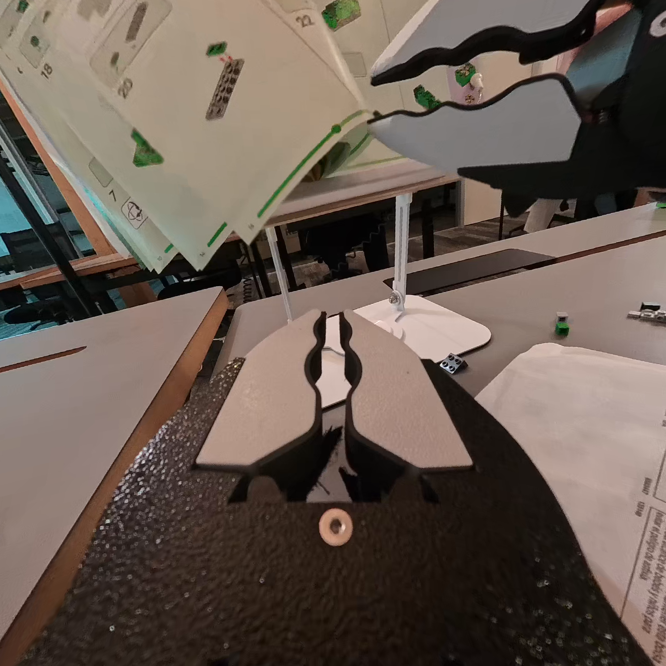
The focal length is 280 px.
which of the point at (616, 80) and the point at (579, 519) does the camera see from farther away The point at (579, 519)
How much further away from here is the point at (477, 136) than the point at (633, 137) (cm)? 2.3cm
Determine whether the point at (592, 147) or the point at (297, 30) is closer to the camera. The point at (592, 147)
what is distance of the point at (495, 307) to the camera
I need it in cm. 33.8cm
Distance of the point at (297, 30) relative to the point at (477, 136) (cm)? 11.7cm
